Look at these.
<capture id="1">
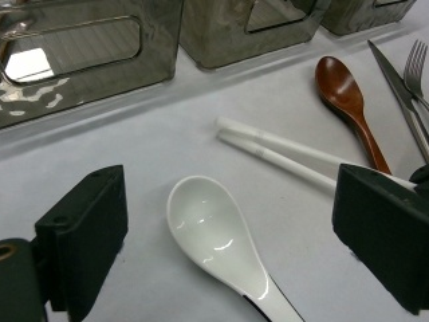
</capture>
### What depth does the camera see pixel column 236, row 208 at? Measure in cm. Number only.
17.0

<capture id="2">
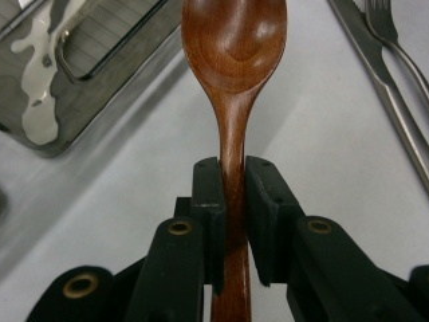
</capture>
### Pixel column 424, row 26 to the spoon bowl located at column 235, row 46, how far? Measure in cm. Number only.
18.3

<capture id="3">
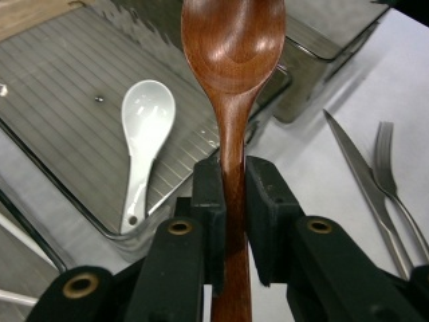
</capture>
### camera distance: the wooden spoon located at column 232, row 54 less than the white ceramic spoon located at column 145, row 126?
yes

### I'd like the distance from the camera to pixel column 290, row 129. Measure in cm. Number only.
27.3

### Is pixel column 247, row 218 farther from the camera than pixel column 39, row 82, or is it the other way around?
pixel column 39, row 82

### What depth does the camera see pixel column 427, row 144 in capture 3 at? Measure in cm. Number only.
28.8

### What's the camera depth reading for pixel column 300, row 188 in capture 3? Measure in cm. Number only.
24.4

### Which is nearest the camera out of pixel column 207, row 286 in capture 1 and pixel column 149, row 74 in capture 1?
pixel column 207, row 286 in capture 1

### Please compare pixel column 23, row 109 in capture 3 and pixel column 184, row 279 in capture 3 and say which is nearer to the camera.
pixel column 184, row 279 in capture 3

